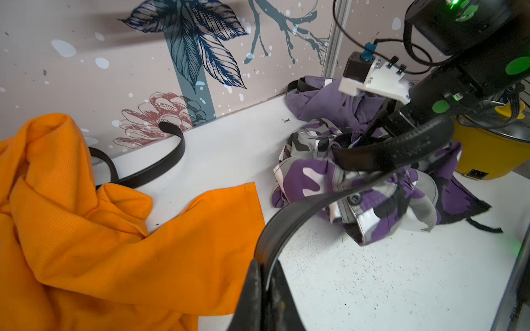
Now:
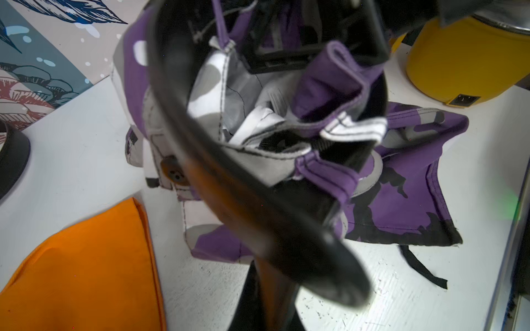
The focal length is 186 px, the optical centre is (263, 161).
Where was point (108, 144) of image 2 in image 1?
[231, 152]
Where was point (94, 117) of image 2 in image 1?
[221, 135]
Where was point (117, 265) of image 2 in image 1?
[242, 217]
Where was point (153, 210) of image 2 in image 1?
[261, 194]
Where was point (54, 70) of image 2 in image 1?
[203, 105]
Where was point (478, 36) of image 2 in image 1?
[479, 134]
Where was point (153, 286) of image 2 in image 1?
hidden
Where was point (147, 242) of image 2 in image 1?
[260, 210]
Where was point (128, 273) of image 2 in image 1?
[249, 223]
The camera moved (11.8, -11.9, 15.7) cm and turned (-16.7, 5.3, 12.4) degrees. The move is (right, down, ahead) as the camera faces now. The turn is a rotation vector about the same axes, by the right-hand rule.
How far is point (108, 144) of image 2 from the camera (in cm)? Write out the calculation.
Same point in image 1: (231, 152)
Lens distortion: small
With the camera's turn undone = (231, 152) rotated by (16.7, -5.3, -12.4) degrees = (203, 105)
Disparity in x = 203 − 108 = 95 px
Pixels from centre = 203 − 263 = -60 px
Depth = (focal length × move right − pixels from centre × move ahead) / disparity = (186 × 11.8 − (-60) × 15.7) / 95 = (2194.8 − (-942)) / 95 = 3136.8 / 95 = 33.0 cm
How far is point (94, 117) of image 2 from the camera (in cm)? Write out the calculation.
Same point in image 1: (221, 135)
Lens distortion: small
With the camera's turn undone = (221, 135) rotated by (16.7, -5.3, -12.4) degrees = (187, 88)
Disparity in x = 187 − 94 = 93 px
Pixels from centre = 187 − 263 = -76 px
Depth = (focal length × move right − pixels from centre × move ahead) / disparity = (186 × 11.8 − (-76) × 15.7) / 93 = (2194.8 − (-1193.2)) / 93 = 3388 / 93 = 36.4 cm
